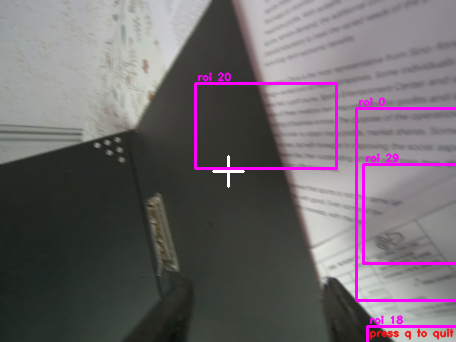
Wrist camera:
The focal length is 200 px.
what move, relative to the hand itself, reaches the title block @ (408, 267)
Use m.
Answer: right 0.074 m; up 0.006 m; forward 0.006 m
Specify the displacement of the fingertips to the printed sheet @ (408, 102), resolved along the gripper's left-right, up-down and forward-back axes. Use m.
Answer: right 0.070 m; up 0.074 m; forward 0.033 m
